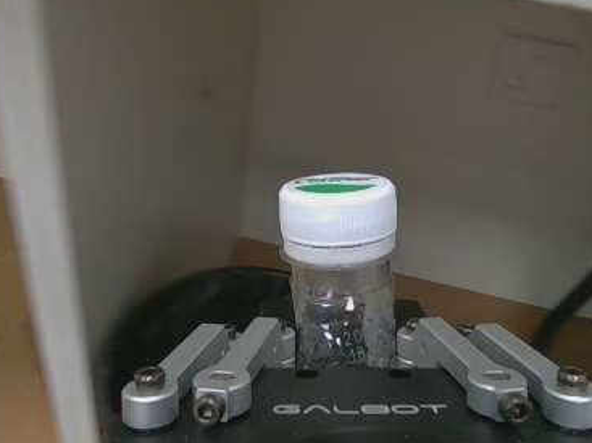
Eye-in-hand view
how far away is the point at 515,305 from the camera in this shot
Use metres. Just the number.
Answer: 0.974
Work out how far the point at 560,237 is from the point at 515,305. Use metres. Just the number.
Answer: 0.132
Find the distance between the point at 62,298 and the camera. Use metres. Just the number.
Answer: 0.480
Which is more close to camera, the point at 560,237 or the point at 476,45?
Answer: point at 476,45
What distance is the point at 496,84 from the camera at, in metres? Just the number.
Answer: 0.802
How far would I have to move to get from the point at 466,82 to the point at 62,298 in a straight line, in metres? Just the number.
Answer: 0.569
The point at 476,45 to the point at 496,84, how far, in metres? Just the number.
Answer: 0.059
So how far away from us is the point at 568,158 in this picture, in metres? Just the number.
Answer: 0.838
